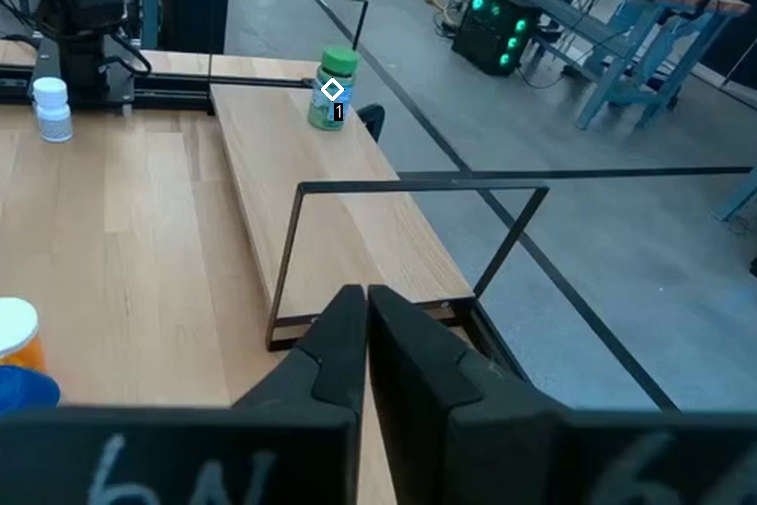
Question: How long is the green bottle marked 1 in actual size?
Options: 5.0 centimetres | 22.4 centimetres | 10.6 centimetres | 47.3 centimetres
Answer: 10.6 centimetres

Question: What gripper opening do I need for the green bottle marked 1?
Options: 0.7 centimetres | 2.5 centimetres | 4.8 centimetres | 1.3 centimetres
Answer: 4.8 centimetres

